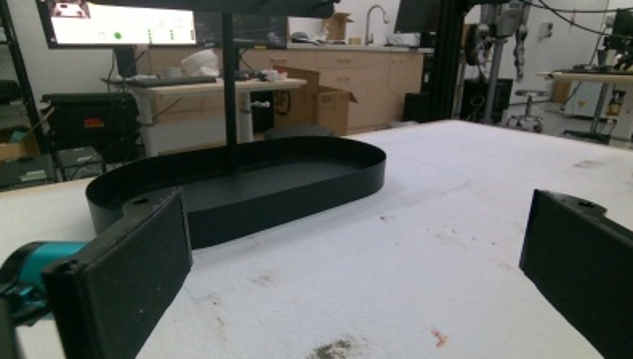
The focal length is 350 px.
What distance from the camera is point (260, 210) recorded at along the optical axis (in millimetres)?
277

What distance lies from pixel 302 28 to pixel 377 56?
0.73 metres

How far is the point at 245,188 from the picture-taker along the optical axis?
36.9 centimetres

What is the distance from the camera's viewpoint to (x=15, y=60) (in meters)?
2.19

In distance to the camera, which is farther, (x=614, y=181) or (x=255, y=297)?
(x=614, y=181)

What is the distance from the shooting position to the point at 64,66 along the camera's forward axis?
2557mm

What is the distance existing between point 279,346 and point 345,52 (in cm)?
299.3

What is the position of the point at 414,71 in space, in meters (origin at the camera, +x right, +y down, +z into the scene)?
(0.963, -1.065, 3.416)

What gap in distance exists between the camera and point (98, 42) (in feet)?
4.80

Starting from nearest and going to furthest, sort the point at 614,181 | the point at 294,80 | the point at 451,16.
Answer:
1. the point at 614,181
2. the point at 451,16
3. the point at 294,80

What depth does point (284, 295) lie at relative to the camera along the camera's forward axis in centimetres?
20.8

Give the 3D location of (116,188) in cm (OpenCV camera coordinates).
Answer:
(-19.0, 0.8, 33.0)

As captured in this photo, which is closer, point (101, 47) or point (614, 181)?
point (614, 181)

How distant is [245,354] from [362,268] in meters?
0.10

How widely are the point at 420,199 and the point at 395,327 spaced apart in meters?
0.19

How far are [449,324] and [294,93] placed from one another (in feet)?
7.69

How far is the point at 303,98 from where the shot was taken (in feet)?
7.75

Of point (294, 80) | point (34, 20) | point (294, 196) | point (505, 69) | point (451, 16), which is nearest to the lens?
point (294, 196)

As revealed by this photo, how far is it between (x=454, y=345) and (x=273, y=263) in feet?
0.40

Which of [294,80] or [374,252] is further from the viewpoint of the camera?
[294,80]

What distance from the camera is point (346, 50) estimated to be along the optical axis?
9.594 feet

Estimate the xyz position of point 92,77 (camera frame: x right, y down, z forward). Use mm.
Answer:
(-1705, -774, 2653)

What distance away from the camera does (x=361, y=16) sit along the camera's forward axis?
314.6 cm
